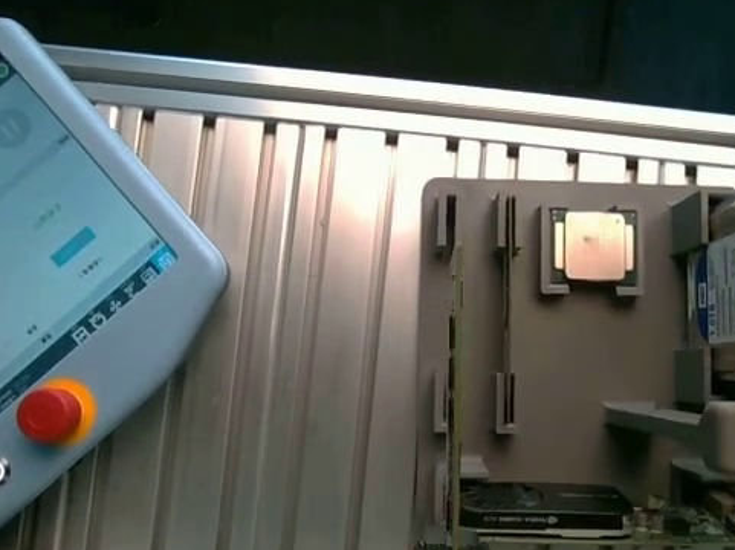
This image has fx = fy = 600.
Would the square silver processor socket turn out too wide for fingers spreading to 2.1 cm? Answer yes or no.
Yes.
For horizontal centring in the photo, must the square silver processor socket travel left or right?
left
